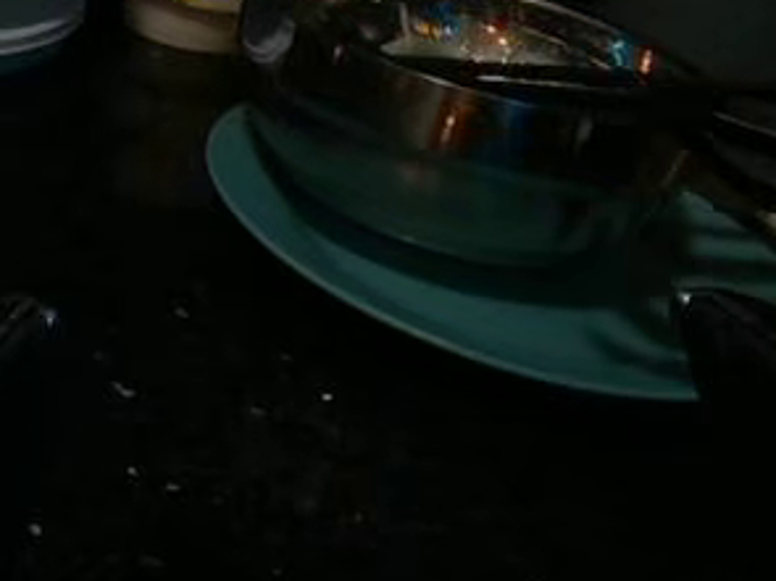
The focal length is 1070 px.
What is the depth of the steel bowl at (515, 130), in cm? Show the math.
Physical span: about 13.7 cm
Edges: (257, 66), (681, 172)
Span in the image = sqrt((681 - 257)^2 + (172 - 66)^2) = 437 px
Distance from the camera = focal length * physical span / span in the image = 1070 * 13.7 / 437 = 33.5 cm
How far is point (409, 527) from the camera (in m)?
0.245
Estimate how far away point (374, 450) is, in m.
0.268
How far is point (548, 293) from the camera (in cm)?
36.6
